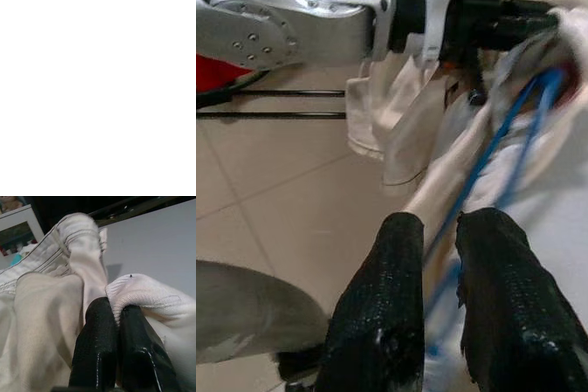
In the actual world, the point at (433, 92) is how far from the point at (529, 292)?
About 0.25 m.
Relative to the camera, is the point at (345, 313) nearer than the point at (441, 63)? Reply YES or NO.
YES.
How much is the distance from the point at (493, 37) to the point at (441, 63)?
About 0.04 m.
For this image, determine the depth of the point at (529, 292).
About 0.06 m.
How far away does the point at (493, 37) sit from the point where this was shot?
About 0.22 m.
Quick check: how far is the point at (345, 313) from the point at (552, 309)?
About 0.04 m.
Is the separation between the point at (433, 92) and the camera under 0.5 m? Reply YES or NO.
YES.
